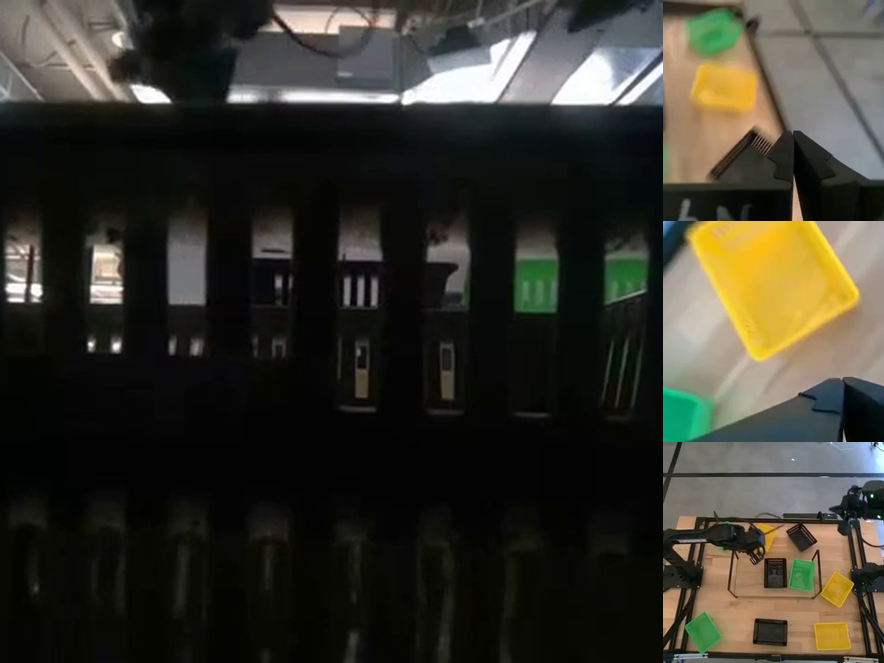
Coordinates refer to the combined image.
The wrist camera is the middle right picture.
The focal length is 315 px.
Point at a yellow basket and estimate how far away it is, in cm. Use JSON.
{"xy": [773, 264], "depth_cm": 35.3}
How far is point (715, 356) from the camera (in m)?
0.35
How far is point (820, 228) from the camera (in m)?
0.35
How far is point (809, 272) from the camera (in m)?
0.34
